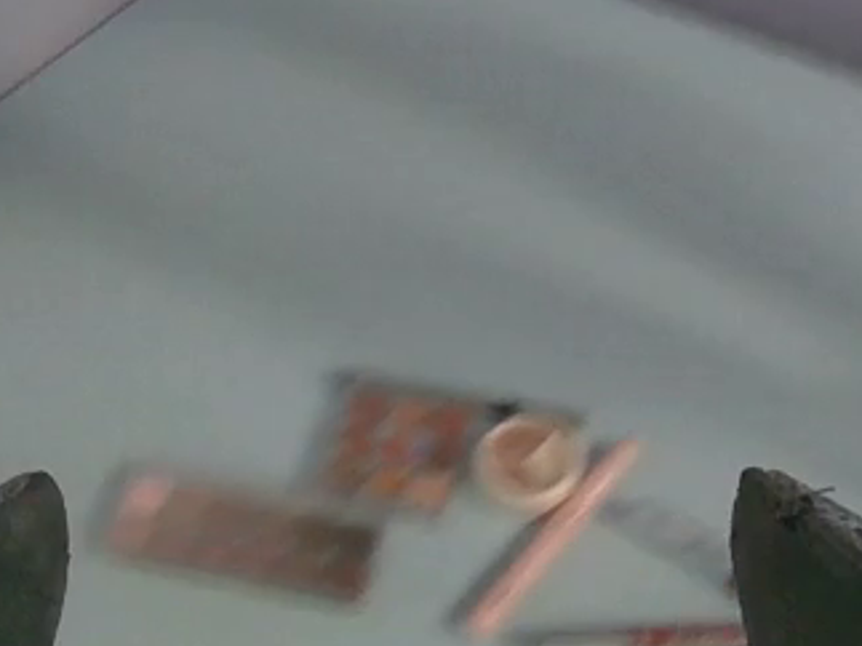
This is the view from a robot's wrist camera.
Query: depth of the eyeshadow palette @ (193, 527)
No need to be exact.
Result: roughly 0.55 m
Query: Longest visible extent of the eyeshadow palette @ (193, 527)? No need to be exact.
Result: roughly 0.13 m
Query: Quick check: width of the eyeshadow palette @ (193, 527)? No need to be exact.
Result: roughly 0.04 m
